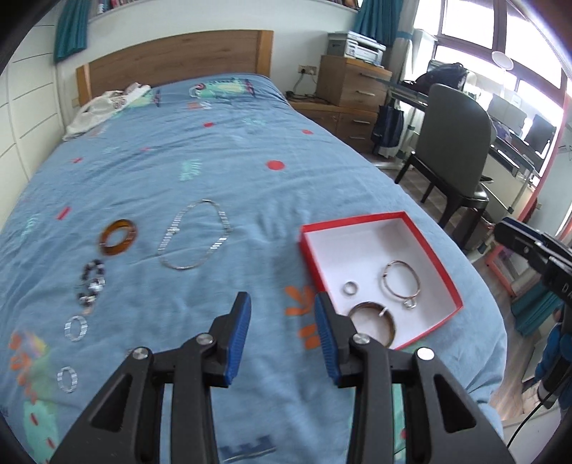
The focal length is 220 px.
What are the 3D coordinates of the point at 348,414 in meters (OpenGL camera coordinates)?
(0.073, -0.194, -0.180)

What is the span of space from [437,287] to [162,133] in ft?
2.89

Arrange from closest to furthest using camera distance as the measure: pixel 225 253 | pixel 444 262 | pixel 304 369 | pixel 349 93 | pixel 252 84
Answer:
pixel 304 369 → pixel 225 253 → pixel 444 262 → pixel 252 84 → pixel 349 93

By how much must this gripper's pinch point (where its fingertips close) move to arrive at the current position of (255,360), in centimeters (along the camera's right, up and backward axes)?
(-3.0, -9.8, -8.3)

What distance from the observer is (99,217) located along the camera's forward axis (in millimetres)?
325

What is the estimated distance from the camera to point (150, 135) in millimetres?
611

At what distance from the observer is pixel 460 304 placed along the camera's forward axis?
9.49 inches

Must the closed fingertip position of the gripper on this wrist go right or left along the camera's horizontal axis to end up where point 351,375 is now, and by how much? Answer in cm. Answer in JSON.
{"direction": "right", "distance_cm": 2.5}

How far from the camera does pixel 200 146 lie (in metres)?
0.55

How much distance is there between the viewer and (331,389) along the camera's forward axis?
20.3cm

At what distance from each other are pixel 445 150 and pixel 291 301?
100.5cm

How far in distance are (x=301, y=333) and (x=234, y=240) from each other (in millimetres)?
169

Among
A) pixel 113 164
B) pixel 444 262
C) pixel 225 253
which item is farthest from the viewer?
pixel 113 164

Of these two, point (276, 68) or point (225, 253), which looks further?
point (276, 68)

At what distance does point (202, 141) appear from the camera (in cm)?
57.9

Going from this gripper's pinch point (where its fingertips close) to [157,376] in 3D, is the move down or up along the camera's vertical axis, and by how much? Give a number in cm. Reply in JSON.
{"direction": "down", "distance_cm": 1.7}

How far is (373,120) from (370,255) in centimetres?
176.6

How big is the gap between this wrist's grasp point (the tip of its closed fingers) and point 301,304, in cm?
14.5

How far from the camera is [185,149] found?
0.53 meters

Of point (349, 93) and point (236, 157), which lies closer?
point (236, 157)

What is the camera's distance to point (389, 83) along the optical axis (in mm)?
1060

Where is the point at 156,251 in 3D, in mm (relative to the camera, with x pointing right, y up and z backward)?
(-194, -17, -296)

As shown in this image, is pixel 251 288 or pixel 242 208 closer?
pixel 251 288

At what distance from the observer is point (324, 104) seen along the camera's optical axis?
4.757ft

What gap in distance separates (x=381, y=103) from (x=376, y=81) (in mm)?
221

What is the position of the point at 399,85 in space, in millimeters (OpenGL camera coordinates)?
(739, 983, -988)

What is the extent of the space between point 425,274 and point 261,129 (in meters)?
0.65
